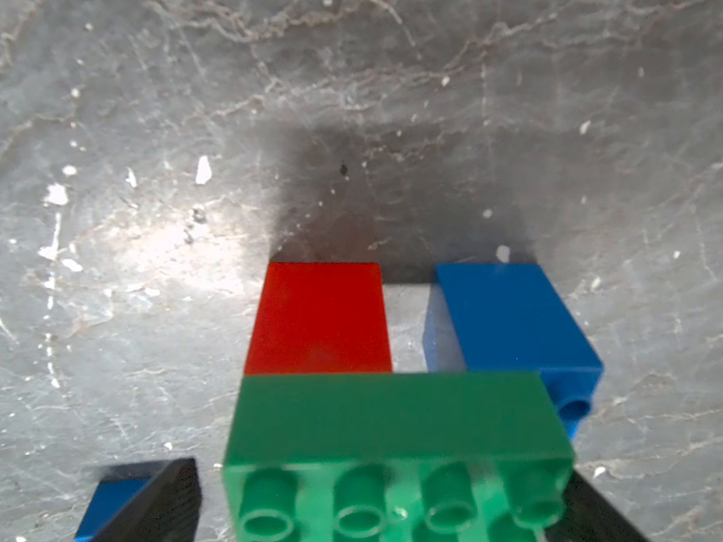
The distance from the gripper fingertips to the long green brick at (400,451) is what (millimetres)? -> 27 millimetres
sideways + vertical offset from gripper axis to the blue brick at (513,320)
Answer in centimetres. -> 3.4 centimetres right, 2.4 centimetres up
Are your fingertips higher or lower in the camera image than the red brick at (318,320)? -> lower
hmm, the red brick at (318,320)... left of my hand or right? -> left
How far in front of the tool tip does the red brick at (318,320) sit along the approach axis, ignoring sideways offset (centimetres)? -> 2.2 centimetres
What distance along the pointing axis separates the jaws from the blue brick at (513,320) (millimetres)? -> 24 millimetres
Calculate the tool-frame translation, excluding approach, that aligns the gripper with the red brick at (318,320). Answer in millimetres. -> 15 millimetres left, 26 millimetres up
